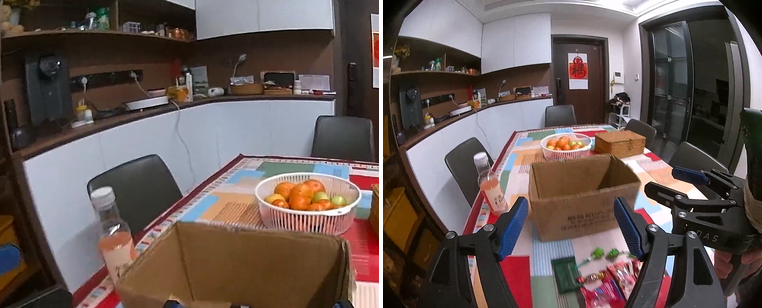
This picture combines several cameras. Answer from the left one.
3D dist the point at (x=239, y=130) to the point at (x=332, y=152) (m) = 0.78
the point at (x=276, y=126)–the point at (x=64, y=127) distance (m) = 1.43
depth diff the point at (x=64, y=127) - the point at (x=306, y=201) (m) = 0.94
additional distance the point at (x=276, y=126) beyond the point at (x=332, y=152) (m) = 0.45
